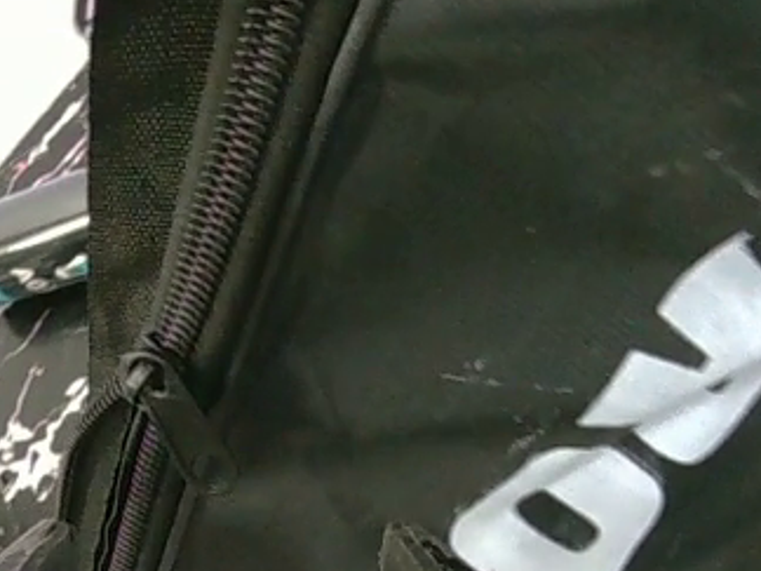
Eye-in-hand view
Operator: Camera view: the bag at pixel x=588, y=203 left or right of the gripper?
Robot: right
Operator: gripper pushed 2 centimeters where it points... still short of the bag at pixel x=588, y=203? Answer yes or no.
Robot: Yes.
